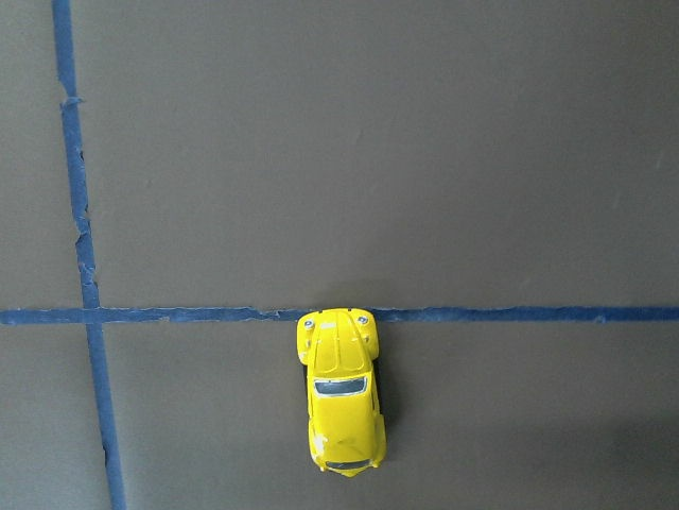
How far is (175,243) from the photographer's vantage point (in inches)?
11.63

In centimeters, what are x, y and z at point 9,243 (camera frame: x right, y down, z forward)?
(-19.9, -0.8, 29.6)

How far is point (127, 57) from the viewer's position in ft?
0.90

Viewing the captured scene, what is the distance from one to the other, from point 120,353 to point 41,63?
175 mm

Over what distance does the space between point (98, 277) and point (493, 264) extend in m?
0.24

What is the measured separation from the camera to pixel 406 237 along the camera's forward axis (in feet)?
0.96

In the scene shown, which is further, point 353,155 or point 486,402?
point 486,402

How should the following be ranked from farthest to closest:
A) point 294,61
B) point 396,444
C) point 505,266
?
point 396,444, point 505,266, point 294,61

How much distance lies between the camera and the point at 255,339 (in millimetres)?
307

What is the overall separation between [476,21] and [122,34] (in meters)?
0.20

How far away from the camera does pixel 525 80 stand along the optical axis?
276 mm

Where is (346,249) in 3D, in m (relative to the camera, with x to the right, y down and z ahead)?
(0.004, -0.005, 0.295)

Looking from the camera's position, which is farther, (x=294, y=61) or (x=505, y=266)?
(x=505, y=266)

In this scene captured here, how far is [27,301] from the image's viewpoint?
303mm

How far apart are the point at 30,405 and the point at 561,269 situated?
0.34 metres

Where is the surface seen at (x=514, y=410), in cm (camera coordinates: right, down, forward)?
(11.1, 9.7, 31.4)

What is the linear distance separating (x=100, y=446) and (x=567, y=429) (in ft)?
0.99

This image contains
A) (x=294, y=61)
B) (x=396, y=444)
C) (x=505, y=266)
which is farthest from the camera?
(x=396, y=444)

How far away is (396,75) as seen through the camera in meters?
0.28

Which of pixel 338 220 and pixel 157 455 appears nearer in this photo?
pixel 338 220

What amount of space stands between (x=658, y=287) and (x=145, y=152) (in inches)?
12.40

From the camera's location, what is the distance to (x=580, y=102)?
277 millimetres

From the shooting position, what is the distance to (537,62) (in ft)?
0.90
